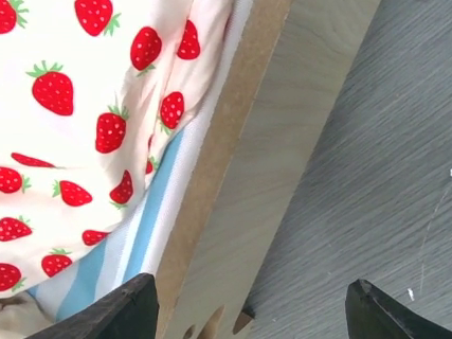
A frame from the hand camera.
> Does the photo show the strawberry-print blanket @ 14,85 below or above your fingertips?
Above.
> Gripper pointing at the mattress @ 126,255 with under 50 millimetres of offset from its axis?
No.
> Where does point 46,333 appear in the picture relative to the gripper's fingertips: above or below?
Below.
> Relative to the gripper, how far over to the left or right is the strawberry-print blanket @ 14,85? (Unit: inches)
3.6 inches left.
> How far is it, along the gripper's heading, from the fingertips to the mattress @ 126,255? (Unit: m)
0.062 metres.
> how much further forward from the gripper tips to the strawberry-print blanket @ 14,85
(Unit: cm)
7.5 centimetres.
